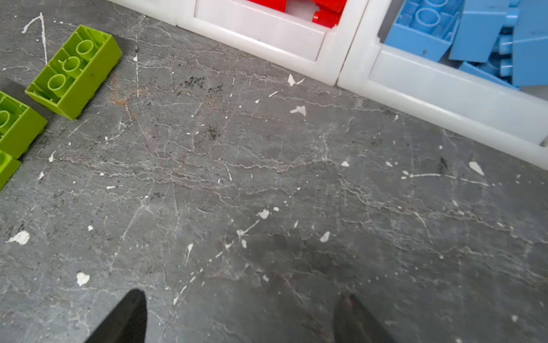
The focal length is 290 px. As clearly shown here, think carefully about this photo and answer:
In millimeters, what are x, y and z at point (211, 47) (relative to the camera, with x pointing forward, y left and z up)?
(223, 51, 94)

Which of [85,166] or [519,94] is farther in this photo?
[85,166]

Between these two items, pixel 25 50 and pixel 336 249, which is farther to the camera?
pixel 25 50

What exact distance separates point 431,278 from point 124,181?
0.19 meters

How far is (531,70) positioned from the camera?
0.17 meters

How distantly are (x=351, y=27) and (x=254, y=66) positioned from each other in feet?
0.27

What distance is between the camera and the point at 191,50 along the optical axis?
222mm

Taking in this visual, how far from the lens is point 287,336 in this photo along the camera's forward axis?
163 millimetres

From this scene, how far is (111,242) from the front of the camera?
0.17 metres

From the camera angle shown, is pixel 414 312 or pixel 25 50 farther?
pixel 25 50

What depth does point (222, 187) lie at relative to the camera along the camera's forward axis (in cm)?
18.7

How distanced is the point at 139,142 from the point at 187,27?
0.274ft

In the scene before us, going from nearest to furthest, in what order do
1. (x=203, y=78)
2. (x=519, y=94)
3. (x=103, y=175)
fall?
(x=519, y=94), (x=103, y=175), (x=203, y=78)

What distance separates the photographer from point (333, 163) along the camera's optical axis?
0.19 meters

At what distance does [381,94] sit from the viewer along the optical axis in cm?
17.2

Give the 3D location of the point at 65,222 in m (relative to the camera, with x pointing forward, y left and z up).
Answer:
(0.178, 0.135, -0.030)

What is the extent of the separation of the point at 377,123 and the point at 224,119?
104 mm

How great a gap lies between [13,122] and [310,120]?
205 mm

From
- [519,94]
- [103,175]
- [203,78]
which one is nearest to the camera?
[519,94]

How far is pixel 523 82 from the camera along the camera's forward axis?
0.575 ft

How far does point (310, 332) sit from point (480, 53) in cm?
17.5

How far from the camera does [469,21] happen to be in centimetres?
16.4

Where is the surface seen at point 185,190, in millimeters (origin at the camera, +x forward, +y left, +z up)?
(186, 58, -11)
